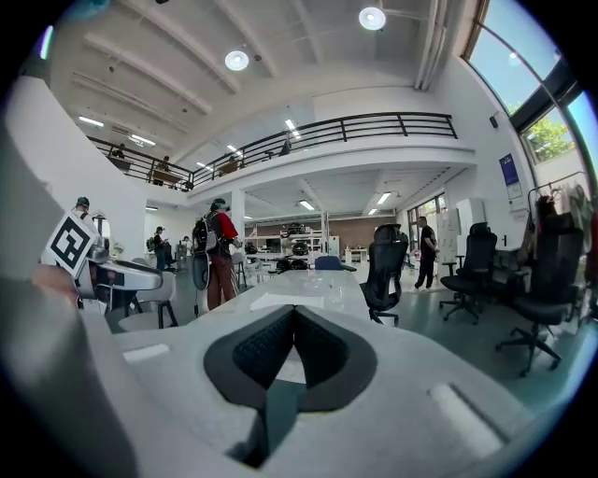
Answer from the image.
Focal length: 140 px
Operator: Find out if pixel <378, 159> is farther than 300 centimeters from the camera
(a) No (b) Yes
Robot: (a) No
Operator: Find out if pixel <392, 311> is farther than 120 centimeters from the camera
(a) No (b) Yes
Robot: (b) Yes
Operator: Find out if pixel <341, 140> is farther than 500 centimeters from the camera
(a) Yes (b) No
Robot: (b) No
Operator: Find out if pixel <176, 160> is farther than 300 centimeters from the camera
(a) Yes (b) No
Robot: (a) Yes
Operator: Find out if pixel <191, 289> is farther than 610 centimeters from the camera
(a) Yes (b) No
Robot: (b) No
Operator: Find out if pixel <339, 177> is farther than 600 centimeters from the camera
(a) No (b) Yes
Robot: (a) No
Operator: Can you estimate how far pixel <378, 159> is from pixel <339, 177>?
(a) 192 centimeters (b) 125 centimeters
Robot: (b) 125 centimeters
